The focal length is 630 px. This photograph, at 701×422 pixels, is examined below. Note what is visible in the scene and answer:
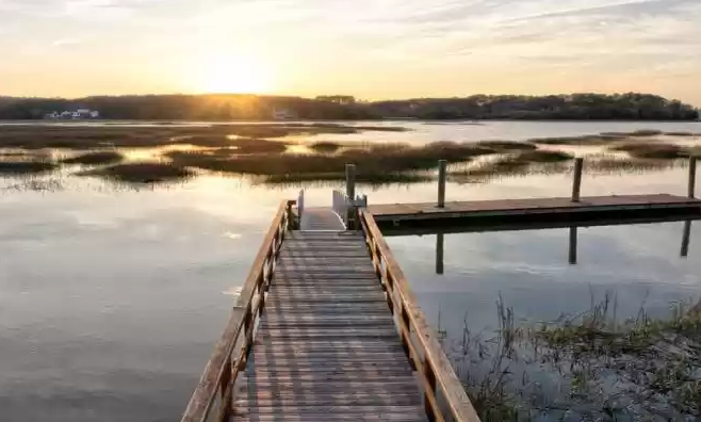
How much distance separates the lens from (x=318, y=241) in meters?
13.7

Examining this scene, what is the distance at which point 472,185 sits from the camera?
101 ft

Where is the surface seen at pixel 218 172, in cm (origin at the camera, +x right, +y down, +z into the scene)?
(-738, -218, 3502)

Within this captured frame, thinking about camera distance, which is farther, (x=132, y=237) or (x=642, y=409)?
(x=132, y=237)

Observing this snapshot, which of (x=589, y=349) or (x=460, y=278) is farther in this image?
(x=460, y=278)

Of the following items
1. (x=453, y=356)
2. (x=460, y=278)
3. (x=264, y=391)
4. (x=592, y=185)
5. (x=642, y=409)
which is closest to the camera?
(x=264, y=391)

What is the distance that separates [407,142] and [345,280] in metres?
43.8

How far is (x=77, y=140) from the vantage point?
55.5 meters

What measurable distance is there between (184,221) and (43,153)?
2616 centimetres

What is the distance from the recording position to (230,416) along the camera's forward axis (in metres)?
6.04

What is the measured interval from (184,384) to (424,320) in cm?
447

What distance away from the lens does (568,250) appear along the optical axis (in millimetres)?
18421

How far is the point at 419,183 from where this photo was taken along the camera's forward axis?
30.3 metres

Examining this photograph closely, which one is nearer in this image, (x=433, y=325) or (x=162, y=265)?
(x=433, y=325)

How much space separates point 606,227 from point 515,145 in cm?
3403

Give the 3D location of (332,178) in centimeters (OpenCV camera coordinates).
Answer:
(-90, -165, 3186)

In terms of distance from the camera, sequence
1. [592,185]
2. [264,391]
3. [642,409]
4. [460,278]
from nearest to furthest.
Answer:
[264,391], [642,409], [460,278], [592,185]

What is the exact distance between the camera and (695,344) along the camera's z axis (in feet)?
34.5

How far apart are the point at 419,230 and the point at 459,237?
129 cm

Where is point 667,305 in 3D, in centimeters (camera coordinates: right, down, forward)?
(647, 192, 1335)

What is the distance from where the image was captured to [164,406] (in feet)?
28.9

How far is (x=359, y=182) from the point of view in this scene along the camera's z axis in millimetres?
30123

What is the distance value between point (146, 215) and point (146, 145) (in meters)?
31.8
